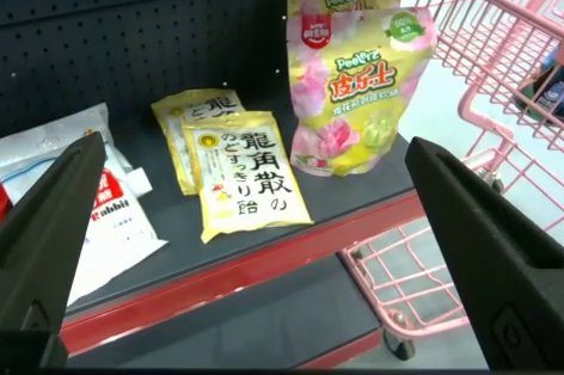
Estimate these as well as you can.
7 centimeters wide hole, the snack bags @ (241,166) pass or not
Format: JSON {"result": false}
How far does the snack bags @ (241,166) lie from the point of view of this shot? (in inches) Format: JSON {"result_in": 19.5}
